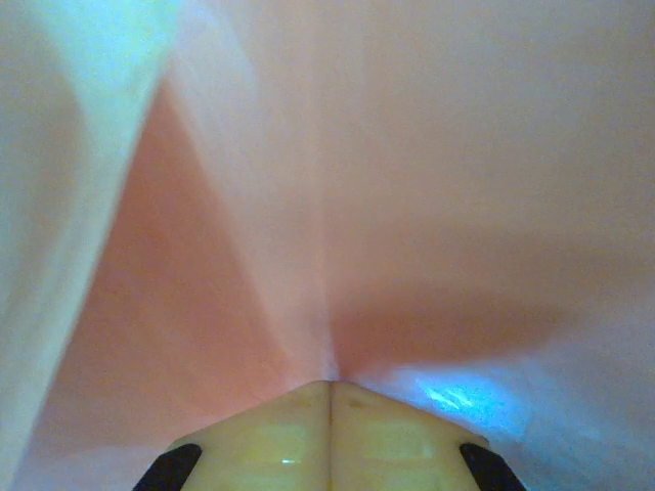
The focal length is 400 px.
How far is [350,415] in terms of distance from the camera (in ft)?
0.241

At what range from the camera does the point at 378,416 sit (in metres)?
0.073

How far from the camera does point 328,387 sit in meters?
0.085

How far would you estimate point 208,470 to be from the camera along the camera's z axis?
0.058 metres

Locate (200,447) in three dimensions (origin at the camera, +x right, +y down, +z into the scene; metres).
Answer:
(-0.020, 0.031, 0.063)

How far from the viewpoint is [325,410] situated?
2.96 inches

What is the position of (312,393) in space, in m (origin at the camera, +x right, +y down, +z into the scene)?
(-0.003, 0.030, 0.083)

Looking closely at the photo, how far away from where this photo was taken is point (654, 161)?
2.00 inches

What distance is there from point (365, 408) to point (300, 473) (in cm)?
2.2

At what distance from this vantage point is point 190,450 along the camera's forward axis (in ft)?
0.204

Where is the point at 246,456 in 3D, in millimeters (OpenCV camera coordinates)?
(-12, 32, 61)

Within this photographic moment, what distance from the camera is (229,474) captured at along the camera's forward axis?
0.191 feet

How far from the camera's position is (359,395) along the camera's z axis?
0.268 ft
